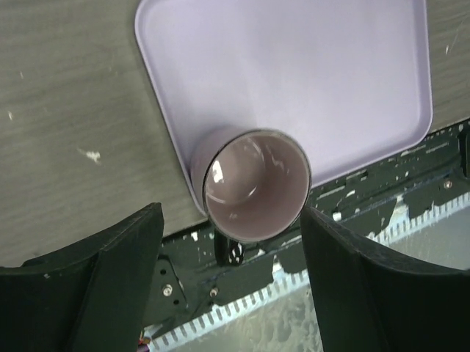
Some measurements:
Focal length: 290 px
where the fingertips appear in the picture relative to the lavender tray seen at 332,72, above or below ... below
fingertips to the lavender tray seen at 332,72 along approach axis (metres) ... 0.201
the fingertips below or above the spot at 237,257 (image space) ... above
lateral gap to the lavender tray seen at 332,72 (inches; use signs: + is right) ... +4.2
